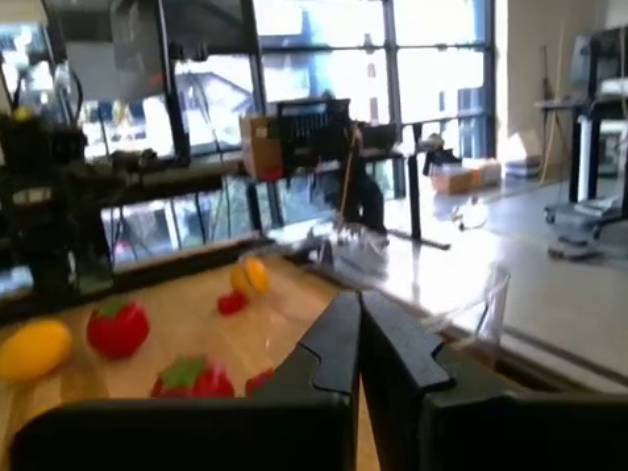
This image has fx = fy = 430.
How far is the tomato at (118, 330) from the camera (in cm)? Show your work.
Physical size ≈ 6.3 cm
Edges: (105, 307), (132, 353)
Size in the image = sqrt((132 - 105)^2 + (353 - 307)^2) = 53 px
Depth = focal length * physical size / size in the image = 430 * 6.3 / 53 = 51.1 cm
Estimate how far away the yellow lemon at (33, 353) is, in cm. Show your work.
Physical size ≈ 5.5 cm
Edges: (21, 329), (43, 374)
Size in the image = sqrt((43 - 21)^2 + (374 - 329)^2) = 50 px
Depth = focal length * physical size / size in the image = 430 * 5.5 / 50 = 47.3 cm
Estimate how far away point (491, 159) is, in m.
5.273
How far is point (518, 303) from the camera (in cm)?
235.7
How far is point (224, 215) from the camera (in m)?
3.226
